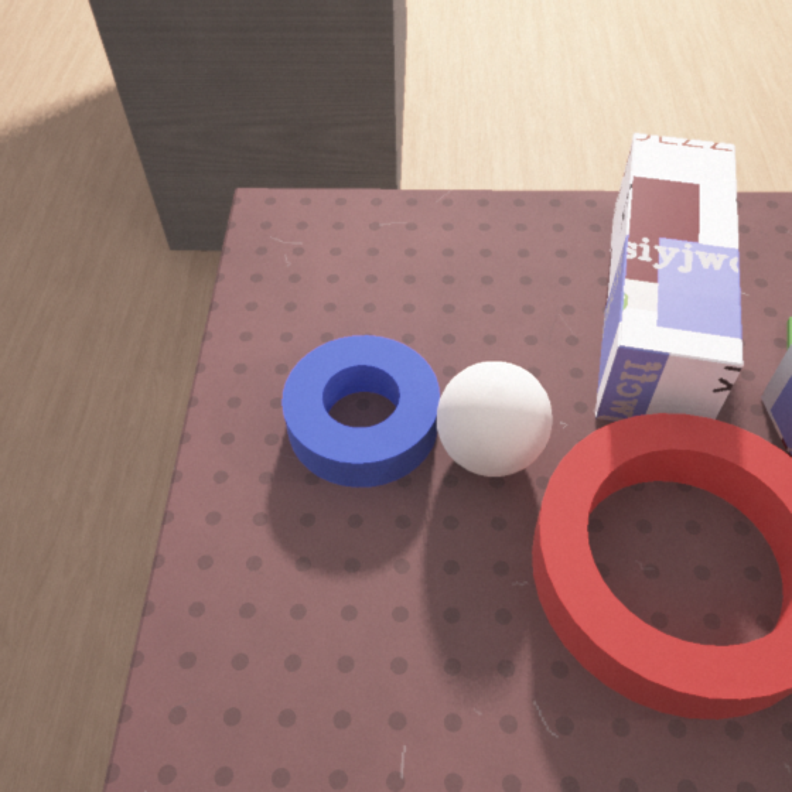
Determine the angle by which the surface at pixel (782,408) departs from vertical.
0 deg

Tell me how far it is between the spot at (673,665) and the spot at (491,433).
9.8 cm

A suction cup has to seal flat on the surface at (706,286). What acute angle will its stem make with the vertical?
0 deg

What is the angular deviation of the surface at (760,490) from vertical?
1 deg

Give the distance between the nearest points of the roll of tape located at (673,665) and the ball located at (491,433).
0.9 cm

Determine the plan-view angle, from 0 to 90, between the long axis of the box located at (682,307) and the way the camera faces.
14 deg

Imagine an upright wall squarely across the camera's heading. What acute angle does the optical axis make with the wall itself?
36 deg

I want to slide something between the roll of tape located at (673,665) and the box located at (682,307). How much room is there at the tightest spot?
0.8 cm

